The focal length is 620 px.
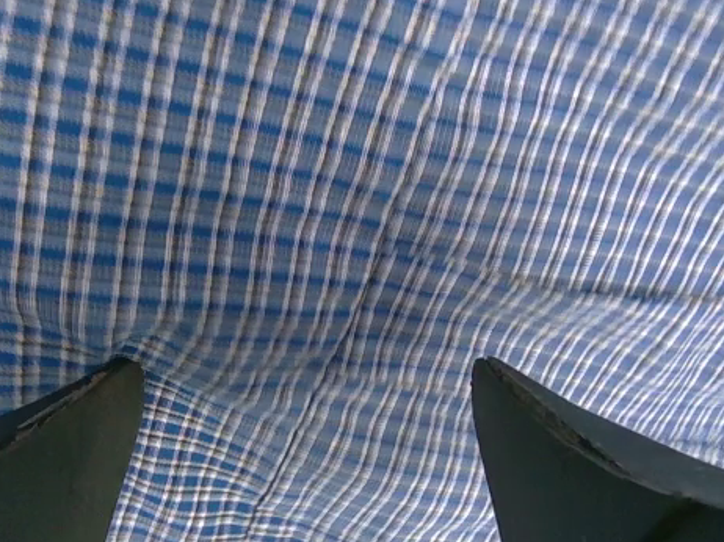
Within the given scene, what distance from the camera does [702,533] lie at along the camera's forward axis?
0.059 m

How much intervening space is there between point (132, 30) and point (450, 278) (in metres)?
0.087

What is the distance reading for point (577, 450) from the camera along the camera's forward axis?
0.089 meters

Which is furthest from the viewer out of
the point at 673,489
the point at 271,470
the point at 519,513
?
the point at 271,470

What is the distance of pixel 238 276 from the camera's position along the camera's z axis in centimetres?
13.4

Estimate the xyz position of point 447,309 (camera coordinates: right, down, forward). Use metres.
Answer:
(0.021, 0.010, 0.155)

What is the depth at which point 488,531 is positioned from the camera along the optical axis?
0.190m

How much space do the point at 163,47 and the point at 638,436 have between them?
0.105m

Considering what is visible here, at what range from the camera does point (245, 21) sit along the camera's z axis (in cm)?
11.5

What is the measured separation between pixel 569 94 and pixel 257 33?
0.229ft

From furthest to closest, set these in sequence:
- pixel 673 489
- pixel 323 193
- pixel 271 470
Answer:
pixel 271 470 → pixel 323 193 → pixel 673 489

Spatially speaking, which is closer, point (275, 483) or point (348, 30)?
point (348, 30)

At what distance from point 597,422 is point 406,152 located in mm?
68

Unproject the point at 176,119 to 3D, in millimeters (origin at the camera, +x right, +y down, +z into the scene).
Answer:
(-36, -29, 120)

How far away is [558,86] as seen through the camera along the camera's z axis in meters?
0.139

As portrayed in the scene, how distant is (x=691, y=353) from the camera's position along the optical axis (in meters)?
0.191

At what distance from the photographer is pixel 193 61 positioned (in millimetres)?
116

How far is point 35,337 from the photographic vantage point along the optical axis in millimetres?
130

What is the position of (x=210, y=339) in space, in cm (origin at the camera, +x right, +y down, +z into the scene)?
(-3.5, 1.6, 14.0)

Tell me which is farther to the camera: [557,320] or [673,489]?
[557,320]

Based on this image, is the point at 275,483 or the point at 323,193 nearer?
the point at 323,193

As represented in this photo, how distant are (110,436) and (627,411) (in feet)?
0.487

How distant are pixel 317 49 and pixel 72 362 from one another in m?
0.086
